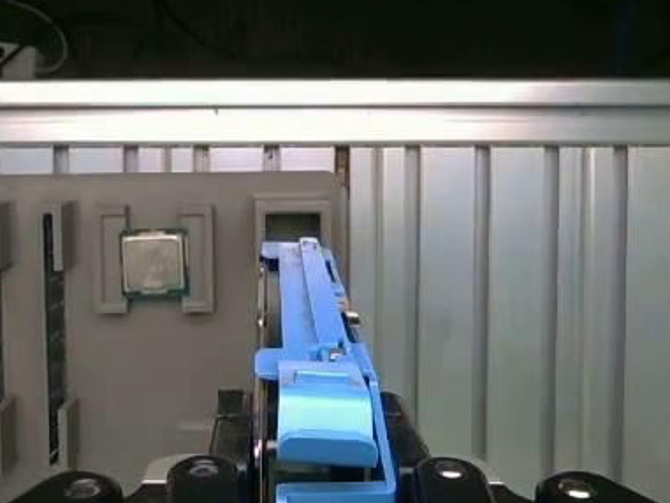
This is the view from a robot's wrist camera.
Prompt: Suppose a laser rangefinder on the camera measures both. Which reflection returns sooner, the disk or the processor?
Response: the disk

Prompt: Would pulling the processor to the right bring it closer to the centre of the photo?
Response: yes

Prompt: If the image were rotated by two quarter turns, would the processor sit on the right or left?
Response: right

